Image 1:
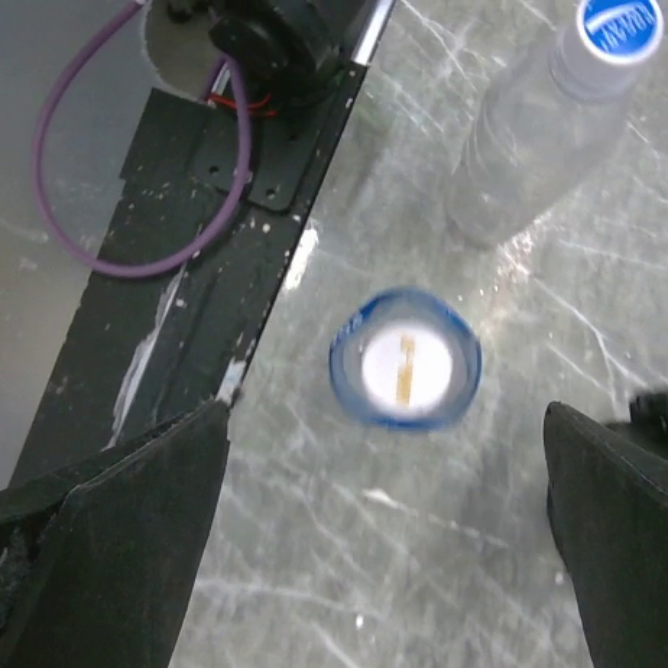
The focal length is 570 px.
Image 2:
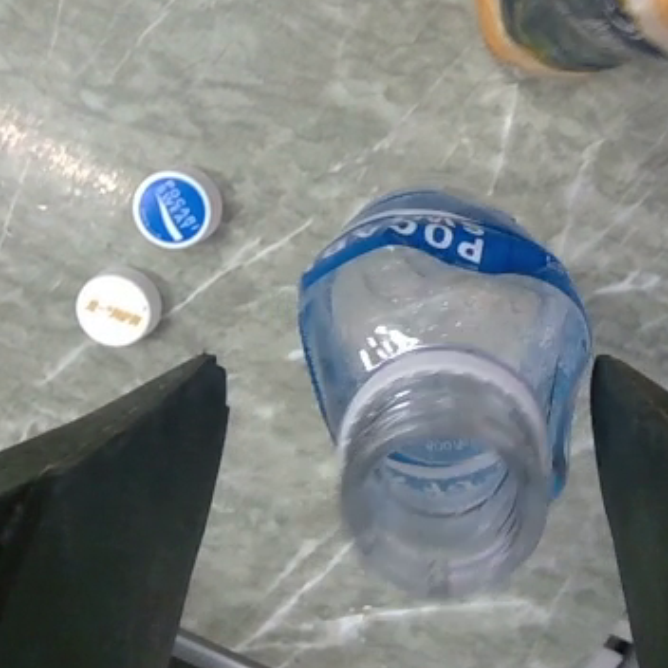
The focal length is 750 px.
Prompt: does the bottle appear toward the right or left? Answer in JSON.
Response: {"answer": "right"}

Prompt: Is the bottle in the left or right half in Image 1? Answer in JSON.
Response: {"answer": "right"}

